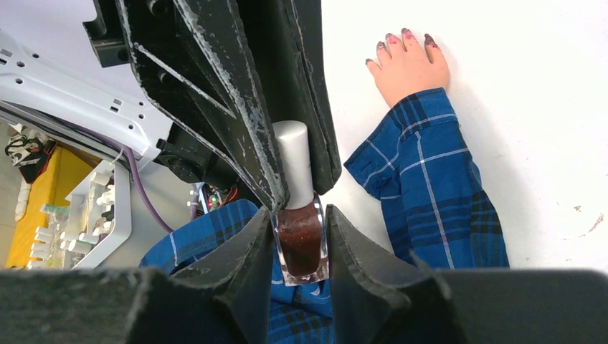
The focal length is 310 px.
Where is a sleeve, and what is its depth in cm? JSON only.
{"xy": [410, 165], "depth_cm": 31.2}
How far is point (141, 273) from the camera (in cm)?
3.4
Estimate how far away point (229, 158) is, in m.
0.122
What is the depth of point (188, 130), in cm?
12.5
